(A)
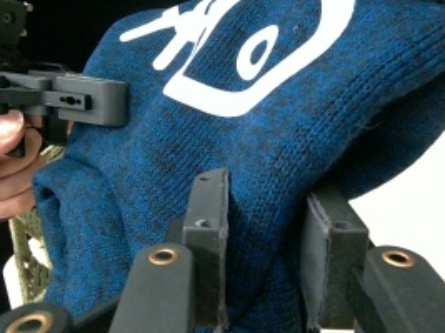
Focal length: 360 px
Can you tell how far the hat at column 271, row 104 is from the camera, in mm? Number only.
93

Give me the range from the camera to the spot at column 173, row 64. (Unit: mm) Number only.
171

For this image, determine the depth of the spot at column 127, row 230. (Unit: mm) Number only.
147

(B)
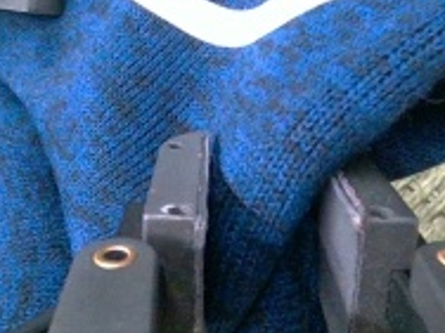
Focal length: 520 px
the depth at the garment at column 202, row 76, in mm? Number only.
111

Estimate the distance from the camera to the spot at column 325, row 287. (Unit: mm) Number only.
87

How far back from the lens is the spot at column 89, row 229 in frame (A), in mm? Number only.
153

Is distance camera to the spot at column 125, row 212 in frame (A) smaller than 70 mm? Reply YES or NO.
NO

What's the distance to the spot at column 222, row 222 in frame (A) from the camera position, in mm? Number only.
72

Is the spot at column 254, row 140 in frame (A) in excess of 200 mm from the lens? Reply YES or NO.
NO

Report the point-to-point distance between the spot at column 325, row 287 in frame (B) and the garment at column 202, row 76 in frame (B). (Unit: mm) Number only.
51

